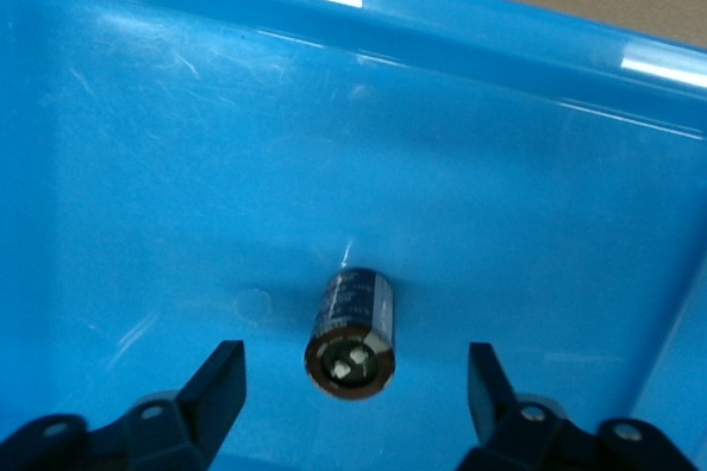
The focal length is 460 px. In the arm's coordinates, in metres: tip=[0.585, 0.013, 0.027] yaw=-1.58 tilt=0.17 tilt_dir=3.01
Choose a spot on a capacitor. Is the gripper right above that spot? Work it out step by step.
Capacitor: pixel (351, 336)
Where the gripper would land: (355, 375)
Error right in the image ≈ 0.000 m
Error up in the image ≈ 0.023 m
Image right, in the arm's axes = (cos(yaw), sin(yaw)) = (cos(-1.58), sin(-1.58)) = (-0.009, -1.000)
Image up, in the arm's axes = (-sin(yaw), cos(yaw)) = (1.000, -0.009)
Move = error right × image right + error up × image up = 0.000 × (-0.009, -1.000) + 0.023 × (1.000, -0.009) = (0.023, 0.000) m
Goal = tip + move = (0.585, 0.013) + (0.023, 0.000) = (0.608, 0.013) m
Distance to move = √(0.023² + 0.000²) = 0.023 m
Lined up (within 0.02 m)? 0.023 ≥ 0.02, so no
